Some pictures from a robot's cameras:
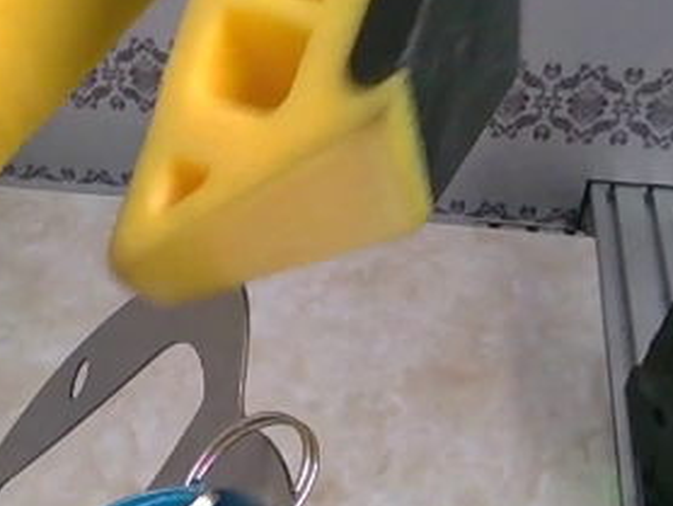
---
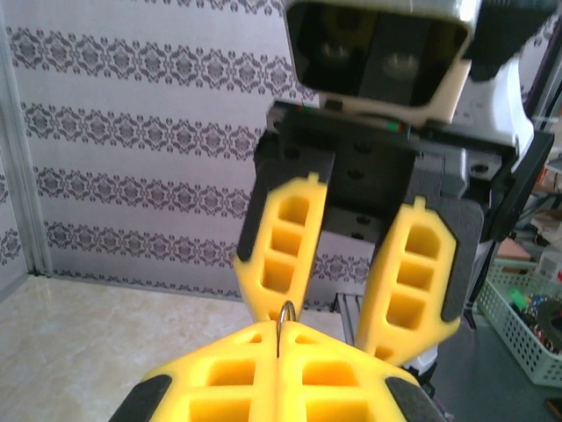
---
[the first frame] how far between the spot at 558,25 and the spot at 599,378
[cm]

26.5 centimetres

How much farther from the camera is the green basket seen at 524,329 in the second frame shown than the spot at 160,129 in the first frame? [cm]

55.5 centimetres

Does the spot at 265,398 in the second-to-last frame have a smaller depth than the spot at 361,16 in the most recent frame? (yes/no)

no

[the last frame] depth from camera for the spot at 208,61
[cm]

63.8 centimetres

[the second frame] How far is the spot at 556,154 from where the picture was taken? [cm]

62.4 centimetres

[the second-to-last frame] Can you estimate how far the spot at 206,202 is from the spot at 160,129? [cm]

1.0 centimetres

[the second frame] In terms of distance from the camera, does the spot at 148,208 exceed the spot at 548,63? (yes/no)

yes

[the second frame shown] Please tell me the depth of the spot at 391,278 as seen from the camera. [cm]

11.5 centimetres

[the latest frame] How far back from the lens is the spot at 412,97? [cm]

11.0 centimetres

